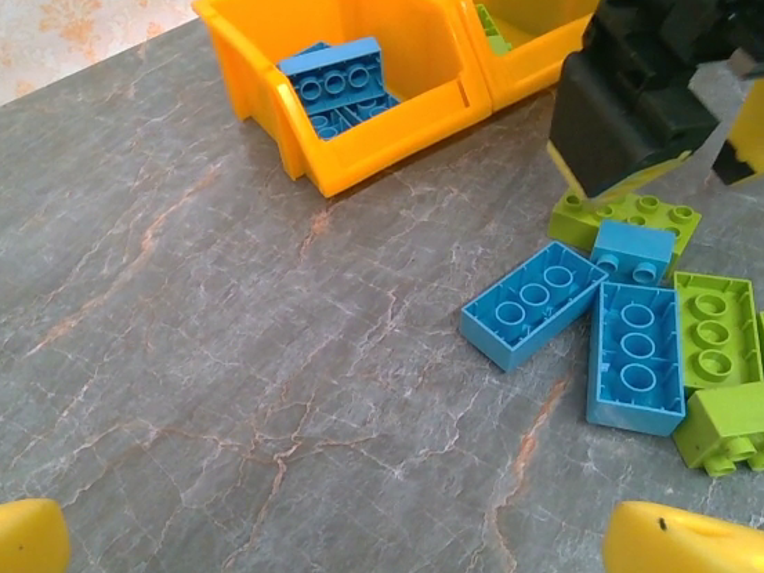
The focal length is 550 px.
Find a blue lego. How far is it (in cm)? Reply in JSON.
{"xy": [633, 254], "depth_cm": 24.4}
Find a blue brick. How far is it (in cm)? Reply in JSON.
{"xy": [532, 304], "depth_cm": 24.8}
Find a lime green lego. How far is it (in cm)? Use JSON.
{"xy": [728, 427], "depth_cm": 19.3}
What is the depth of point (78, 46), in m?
0.526
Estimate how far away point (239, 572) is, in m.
0.220
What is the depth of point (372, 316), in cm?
28.6
